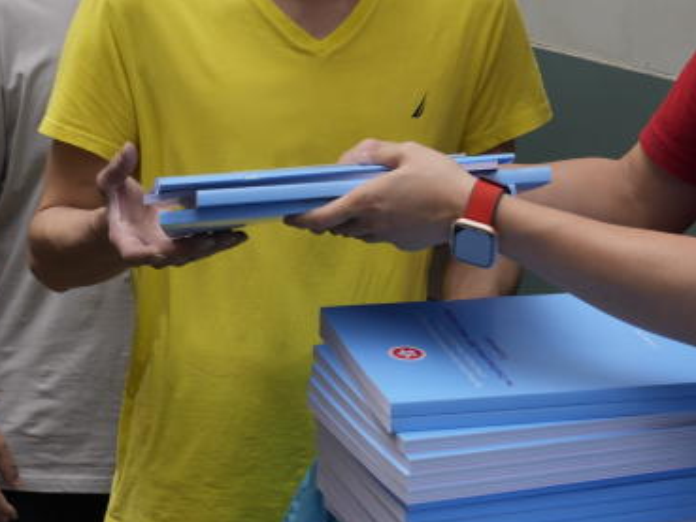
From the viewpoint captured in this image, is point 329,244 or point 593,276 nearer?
point 593,276

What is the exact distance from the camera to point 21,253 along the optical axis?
10.8 ft

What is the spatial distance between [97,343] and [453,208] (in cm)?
129

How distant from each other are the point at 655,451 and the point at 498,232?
288mm

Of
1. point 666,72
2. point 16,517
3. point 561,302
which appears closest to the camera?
point 561,302

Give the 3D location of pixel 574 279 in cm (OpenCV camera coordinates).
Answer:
(24, 2, 214)

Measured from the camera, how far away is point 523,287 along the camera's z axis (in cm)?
462

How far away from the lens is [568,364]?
223cm

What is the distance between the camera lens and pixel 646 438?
7.11 ft

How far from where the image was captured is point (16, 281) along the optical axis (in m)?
3.33

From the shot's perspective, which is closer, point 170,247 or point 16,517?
point 170,247

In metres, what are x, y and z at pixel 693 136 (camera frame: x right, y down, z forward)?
(0.45, -0.16, 2.60)

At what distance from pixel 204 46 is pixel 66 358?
0.89 metres

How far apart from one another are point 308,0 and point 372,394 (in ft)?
2.34

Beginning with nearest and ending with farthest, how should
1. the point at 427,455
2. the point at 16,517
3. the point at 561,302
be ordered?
1. the point at 427,455
2. the point at 561,302
3. the point at 16,517

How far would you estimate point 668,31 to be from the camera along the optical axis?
3940mm

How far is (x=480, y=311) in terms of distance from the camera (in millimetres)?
2399

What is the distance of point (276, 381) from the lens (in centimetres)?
268

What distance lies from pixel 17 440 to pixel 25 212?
38 cm

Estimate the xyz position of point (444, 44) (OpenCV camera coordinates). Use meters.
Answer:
(0.13, -0.30, 2.70)

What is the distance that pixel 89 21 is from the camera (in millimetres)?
2620

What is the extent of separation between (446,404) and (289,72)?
671mm

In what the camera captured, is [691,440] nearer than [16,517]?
Yes
